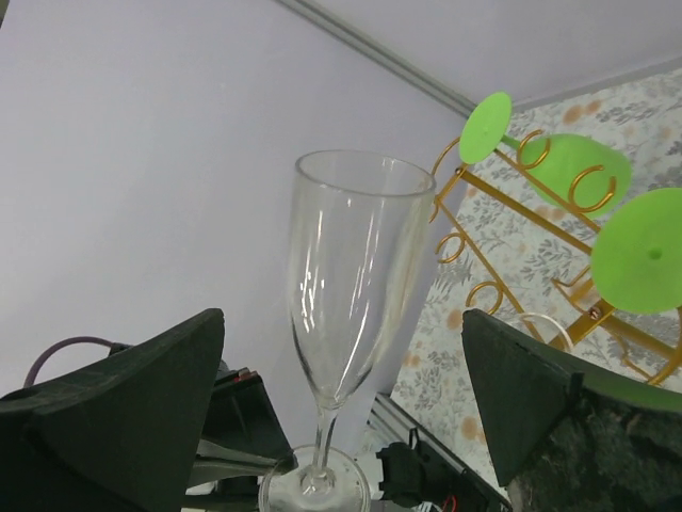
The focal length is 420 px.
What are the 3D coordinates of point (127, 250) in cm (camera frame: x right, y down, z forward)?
(-41.0, -2.0, 78.2)

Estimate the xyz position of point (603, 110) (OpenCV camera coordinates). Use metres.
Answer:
(0.450, -0.261, 0.717)

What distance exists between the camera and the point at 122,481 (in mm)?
80

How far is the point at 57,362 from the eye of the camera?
762mm

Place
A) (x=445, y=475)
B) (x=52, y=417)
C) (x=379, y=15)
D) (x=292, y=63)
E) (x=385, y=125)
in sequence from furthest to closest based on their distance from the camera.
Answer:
(x=385, y=125) → (x=292, y=63) → (x=379, y=15) → (x=445, y=475) → (x=52, y=417)

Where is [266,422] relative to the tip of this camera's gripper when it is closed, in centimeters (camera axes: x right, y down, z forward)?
(-5.6, 10.0, 15.5)

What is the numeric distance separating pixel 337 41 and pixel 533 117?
447mm

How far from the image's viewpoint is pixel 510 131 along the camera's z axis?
3.012 feet

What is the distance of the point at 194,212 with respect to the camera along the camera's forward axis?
821 millimetres

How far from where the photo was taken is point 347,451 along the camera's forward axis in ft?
3.346

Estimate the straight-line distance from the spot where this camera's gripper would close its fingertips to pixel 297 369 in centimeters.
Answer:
83.3

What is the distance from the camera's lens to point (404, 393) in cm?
93.6

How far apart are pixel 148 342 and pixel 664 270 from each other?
256 mm

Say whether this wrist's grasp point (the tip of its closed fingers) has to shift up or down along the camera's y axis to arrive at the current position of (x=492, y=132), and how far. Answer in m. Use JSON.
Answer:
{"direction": "up", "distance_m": 0.143}

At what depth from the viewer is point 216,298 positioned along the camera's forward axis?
2.810 ft

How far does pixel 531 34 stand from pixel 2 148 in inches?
36.13

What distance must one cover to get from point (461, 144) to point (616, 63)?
46.6 centimetres

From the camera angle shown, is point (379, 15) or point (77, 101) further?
point (379, 15)

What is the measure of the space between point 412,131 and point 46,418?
39.48 inches

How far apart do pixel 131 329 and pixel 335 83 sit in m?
0.655

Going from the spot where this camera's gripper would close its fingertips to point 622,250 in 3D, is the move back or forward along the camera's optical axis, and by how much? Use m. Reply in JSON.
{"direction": "forward", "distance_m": 0.105}

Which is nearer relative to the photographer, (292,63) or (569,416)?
(569,416)

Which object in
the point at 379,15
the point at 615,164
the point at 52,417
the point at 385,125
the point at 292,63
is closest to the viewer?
the point at 52,417

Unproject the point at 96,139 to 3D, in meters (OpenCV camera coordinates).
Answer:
(-0.447, -0.219, 0.744)

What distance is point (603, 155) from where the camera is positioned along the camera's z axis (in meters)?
0.432

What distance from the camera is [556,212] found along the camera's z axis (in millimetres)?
731

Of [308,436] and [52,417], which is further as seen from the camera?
[308,436]
